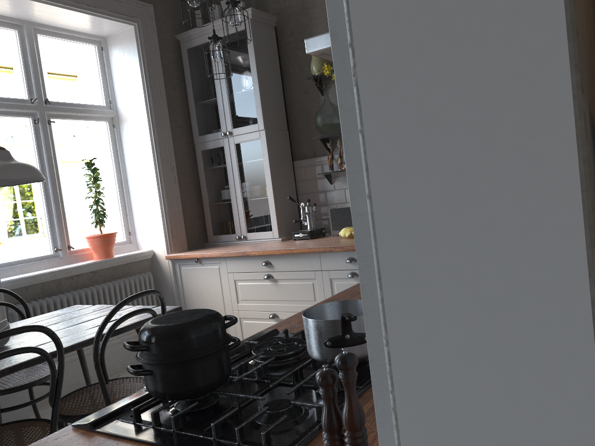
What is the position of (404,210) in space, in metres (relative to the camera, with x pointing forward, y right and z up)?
(0.44, 0.07, 0.01)

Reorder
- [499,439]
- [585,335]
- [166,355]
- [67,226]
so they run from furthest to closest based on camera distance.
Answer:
1. [67,226]
2. [166,355]
3. [499,439]
4. [585,335]

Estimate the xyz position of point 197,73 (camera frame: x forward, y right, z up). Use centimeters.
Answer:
(454, -108, 132)

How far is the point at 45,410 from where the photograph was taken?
11.3 feet

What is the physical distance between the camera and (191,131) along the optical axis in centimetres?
471

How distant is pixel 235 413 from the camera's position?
3.18ft

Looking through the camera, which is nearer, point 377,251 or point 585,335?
point 585,335

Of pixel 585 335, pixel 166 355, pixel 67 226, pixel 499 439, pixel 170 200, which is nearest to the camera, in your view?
pixel 585 335

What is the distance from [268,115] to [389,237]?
3.97 metres

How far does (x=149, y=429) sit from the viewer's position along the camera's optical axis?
0.93m

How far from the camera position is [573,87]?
0.37m

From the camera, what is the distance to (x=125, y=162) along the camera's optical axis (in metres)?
4.49

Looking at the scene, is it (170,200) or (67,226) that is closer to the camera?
(67,226)

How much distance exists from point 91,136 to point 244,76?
5.05 m

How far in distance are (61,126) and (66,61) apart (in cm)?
105

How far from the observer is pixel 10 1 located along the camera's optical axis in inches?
137

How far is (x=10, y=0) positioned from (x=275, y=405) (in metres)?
3.72

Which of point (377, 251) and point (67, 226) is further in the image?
point (67, 226)

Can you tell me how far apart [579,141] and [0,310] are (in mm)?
3599

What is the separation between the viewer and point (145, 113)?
429 cm

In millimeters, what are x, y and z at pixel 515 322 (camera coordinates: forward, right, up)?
(406, 155, -79)

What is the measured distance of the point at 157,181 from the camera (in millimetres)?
4332

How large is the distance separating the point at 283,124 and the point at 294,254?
134cm
